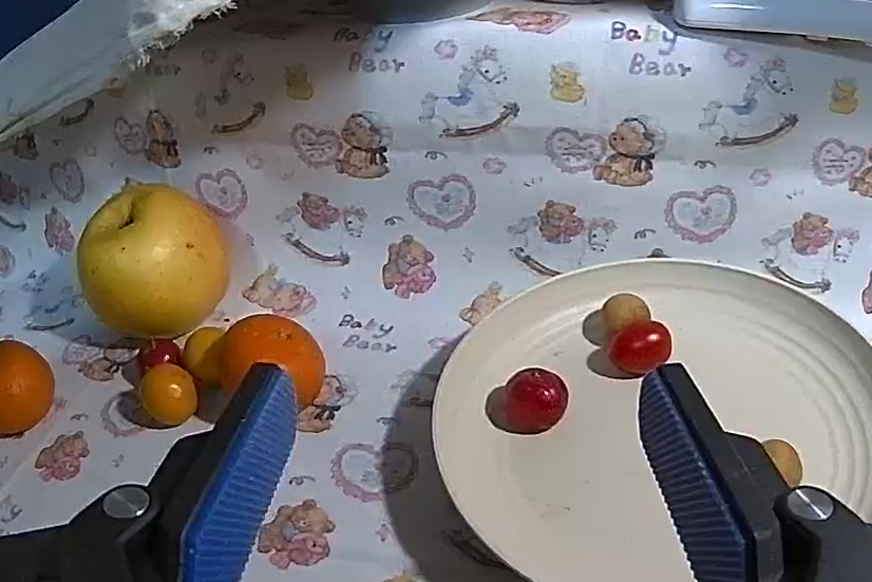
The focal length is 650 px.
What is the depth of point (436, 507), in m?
0.231
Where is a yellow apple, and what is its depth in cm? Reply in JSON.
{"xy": [149, 257], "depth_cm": 29.3}
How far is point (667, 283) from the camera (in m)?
0.313
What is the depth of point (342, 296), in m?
0.352
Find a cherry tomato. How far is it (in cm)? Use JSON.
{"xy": [641, 348], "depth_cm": 27.2}
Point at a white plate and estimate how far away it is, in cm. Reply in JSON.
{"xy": [571, 509], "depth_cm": 22.1}
